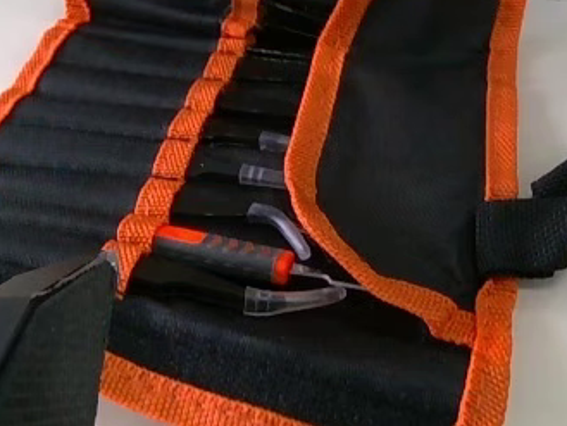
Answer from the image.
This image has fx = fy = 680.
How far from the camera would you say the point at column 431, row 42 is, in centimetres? 22.6 centimetres
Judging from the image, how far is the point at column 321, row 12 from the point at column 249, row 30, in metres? 0.026 metres
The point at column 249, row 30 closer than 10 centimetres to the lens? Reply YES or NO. NO
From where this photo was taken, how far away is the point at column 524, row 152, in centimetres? 19.9 centimetres
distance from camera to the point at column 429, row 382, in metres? 0.151 metres
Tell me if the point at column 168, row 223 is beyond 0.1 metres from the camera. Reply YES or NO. YES
